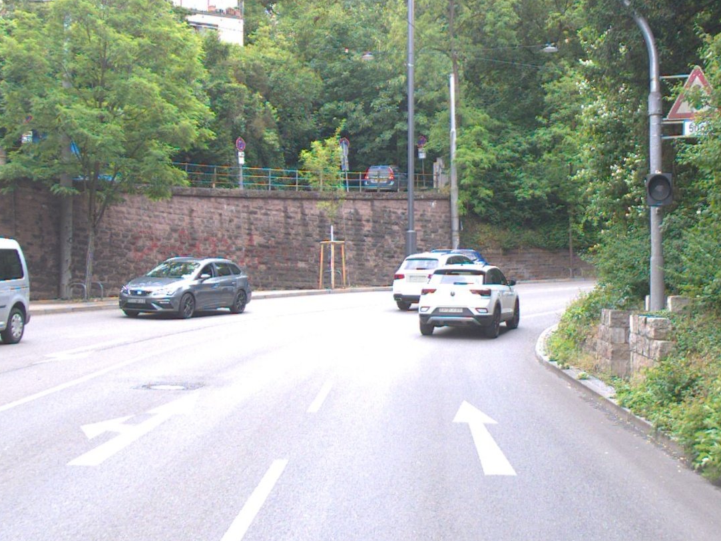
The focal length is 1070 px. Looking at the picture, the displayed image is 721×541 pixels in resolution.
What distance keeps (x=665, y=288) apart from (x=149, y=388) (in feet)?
23.5

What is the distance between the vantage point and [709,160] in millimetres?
11331

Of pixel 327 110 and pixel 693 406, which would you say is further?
pixel 327 110

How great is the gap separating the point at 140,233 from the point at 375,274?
12.5 m

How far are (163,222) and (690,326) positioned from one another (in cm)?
2834

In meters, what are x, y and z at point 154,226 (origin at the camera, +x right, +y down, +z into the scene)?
(-7.29, -1.50, 38.69)

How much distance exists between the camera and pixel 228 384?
47.9 ft

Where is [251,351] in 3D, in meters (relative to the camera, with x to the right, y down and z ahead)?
(-1.97, 1.40, 19.62)

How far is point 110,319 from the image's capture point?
88.4 ft

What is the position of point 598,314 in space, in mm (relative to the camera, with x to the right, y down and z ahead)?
(4093, 713, 18276)

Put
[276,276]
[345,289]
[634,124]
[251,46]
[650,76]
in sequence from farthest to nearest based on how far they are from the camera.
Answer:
[251,46] → [276,276] → [345,289] → [634,124] → [650,76]

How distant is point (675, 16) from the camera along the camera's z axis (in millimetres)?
15155

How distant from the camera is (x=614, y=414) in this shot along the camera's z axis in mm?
12274

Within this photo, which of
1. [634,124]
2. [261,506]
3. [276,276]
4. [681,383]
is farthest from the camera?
[276,276]

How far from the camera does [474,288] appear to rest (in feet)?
76.7

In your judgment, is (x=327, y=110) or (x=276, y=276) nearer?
(x=276, y=276)

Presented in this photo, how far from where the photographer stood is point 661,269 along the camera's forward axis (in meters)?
14.8

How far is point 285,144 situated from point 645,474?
53.2m

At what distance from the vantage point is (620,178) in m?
19.1

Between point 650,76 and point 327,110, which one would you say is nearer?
point 650,76

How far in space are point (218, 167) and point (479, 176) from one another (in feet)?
41.7

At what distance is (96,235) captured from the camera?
32896 millimetres

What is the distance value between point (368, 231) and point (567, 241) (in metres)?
12.1
